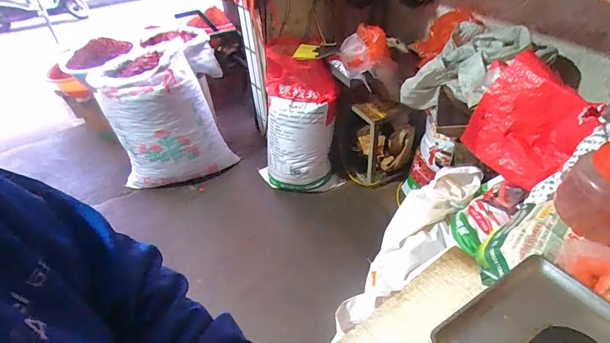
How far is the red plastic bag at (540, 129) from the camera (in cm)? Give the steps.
Edge pixels: (556, 75), (487, 166)
True span ≈ 30.8 cm
Span in the image = √((556 - 487)² + (166 - 75)²) = 114 px
Focal length ≈ 350 px
Depth = focal length · true span / span in the image = 350 · 30.8 / 114 = 94.6 cm
